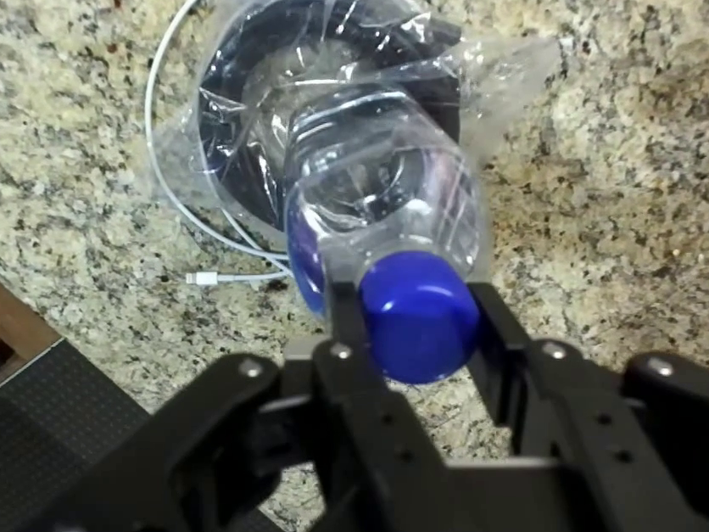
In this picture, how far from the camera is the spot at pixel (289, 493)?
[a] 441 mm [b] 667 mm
a
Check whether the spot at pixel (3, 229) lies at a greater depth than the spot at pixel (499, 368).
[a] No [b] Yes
b
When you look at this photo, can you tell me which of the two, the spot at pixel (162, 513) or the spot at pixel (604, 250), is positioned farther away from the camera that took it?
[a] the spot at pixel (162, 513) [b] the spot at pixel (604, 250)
b
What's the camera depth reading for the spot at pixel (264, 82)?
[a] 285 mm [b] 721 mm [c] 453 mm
a
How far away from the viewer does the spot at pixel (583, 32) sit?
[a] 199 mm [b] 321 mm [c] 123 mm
b
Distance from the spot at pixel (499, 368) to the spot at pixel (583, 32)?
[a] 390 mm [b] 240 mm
b
